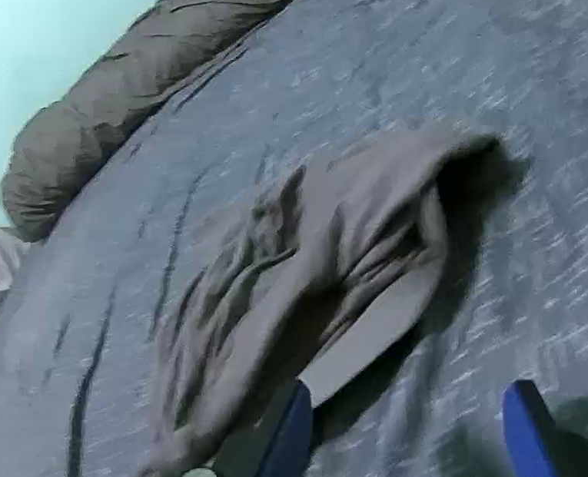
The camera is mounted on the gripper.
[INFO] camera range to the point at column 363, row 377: 7.3 inches
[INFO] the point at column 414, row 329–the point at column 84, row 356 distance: 15.3 inches
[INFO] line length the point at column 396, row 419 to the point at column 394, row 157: 4.4 inches
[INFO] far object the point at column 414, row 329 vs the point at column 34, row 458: the point at column 34, row 458
